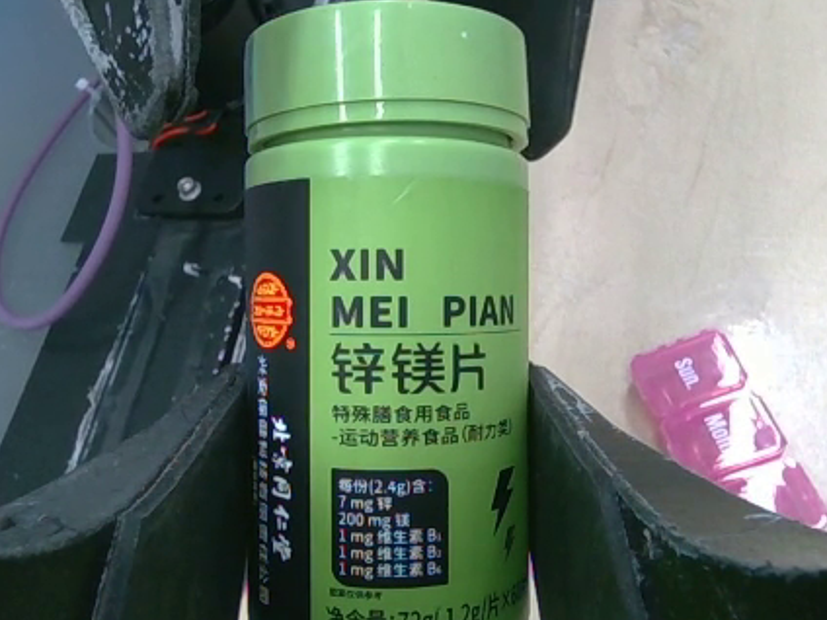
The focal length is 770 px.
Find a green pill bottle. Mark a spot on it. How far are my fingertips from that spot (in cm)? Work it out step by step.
Where the fingertips would meet: at (390, 383), depth ≈ 14.9 cm
Green pill bottle: at (389, 108), depth ≈ 11.0 cm
Ahead = object depth - fingertip depth = 11.0 - 14.9 = -3.9 cm
Right of the fingertips ≈ 0.0 cm
Down from the fingertips ≈ -4.4 cm
Straight-line distance = sqrt(ahead^2 + right^2 + down^2) = sqrt((-3.9)^2 + 0.0^2 + (-4.4)^2) = 5.9 cm
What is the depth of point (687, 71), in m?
0.40
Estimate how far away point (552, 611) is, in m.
0.12
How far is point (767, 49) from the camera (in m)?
0.40
